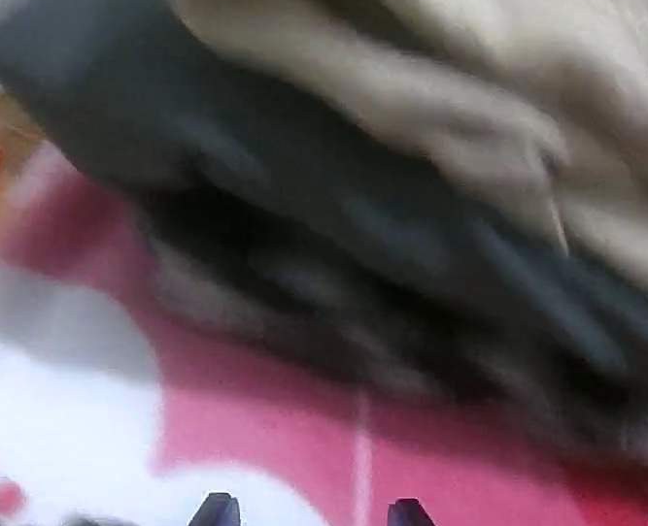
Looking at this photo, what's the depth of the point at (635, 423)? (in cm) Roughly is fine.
23
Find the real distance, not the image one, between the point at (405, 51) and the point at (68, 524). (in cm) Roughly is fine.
14
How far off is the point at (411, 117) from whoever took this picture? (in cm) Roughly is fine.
17
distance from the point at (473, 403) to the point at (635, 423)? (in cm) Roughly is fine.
6
